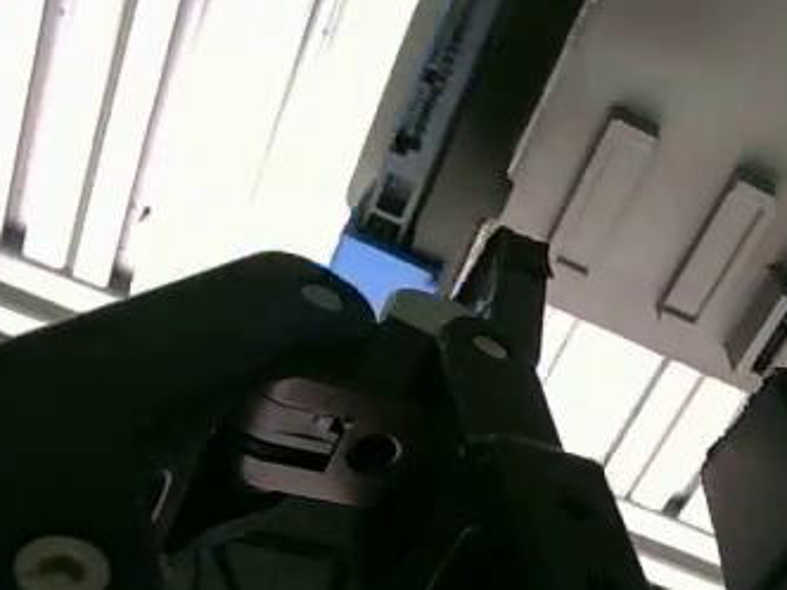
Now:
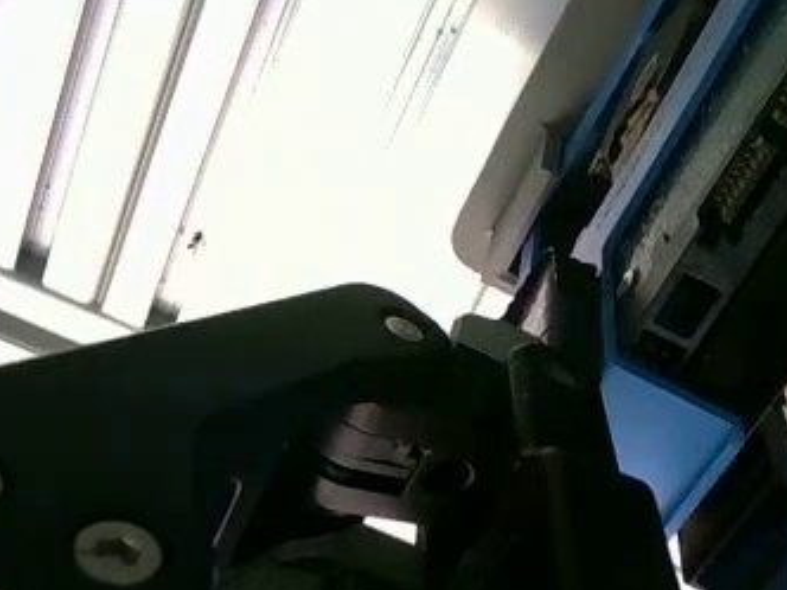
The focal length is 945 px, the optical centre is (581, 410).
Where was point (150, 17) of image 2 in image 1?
[93, 33]
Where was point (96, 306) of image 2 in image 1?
[67, 271]
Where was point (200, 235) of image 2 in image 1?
[148, 210]
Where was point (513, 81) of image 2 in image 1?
[383, 68]
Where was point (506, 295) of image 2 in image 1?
hidden
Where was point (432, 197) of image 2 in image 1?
[329, 167]
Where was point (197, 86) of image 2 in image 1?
[134, 86]
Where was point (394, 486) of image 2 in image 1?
on the gripper
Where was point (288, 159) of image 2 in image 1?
[211, 142]
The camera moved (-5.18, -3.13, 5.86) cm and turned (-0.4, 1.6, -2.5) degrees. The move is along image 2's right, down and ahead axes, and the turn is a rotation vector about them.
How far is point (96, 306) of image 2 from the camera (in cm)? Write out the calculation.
Same point in image 1: (67, 271)
Lens distortion: small
Corrected for the turn = (67, 271) rotated by (0.4, -1.6, 2.5) degrees = (39, 239)
Shift in y = 239 - 306 = -67 px
Pixels from centre = 239 - 410 = -171 px
Depth = (focal length * move down - pixels from centre * move ahead) / shift = (945 * (-3.13) - (-171) * 5.86) / (-67) = (-2957.85 - (-1002.06)) / (-67) = -1955.79 / (-67) = 29.2 cm
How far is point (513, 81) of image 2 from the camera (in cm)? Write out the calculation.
Same point in image 1: (383, 68)
Lens distortion: small
Corrected for the turn = (383, 68) rotated by (0.4, -1.6, 2.5) degrees = (370, 49)
Shift in x = 370 - 513 = -143 px
Pixels from centre = 370 - 581 = -211 px
Depth = (focal length * move right - pixels from centre * move ahead) / shift = (945 * (-5.18) - (-211) * 5.86) / (-143) = (-4895.1 - (-1236.46)) / (-143) = -3658.64 / (-143) = 25.6 cm
